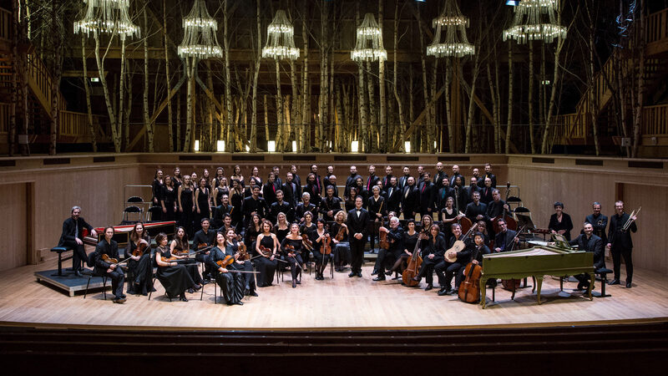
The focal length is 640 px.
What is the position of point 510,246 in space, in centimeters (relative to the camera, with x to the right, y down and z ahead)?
(290, 95, 1051)

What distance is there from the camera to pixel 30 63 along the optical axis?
14641 millimetres

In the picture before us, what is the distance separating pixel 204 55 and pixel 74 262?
6443 mm

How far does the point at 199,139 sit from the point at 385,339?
17.6 meters

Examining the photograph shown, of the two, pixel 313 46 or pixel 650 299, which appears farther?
pixel 313 46

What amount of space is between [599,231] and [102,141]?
14918 millimetres

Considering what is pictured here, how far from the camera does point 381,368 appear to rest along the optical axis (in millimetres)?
4938

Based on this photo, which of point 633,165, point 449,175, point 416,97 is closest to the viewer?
point 633,165

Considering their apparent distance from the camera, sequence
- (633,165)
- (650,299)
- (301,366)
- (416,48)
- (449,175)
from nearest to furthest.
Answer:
(301,366)
(650,299)
(633,165)
(449,175)
(416,48)

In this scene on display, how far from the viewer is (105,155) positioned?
1465 cm

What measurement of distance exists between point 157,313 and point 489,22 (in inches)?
589

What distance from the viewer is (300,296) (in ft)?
32.7

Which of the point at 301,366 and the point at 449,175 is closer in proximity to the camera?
the point at 301,366

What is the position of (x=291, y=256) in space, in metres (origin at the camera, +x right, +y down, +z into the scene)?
(-0.70, 1.14, 10.62)

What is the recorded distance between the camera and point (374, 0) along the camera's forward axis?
19.7 m

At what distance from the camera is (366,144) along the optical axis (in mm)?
17844

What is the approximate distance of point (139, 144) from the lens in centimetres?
2166

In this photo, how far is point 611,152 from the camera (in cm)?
1720

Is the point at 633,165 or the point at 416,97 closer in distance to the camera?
the point at 633,165

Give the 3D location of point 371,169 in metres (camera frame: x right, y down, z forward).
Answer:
(0.78, -0.38, 13.09)

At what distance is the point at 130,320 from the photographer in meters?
8.57

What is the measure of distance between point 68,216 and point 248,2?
9353 millimetres

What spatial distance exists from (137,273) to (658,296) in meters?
8.03
